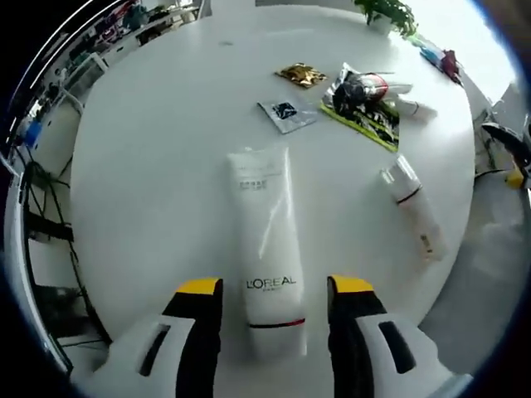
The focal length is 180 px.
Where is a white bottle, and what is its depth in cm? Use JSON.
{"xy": [271, 269], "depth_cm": 11.6}
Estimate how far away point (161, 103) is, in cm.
21.2
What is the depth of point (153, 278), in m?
0.134
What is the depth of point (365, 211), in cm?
15.3
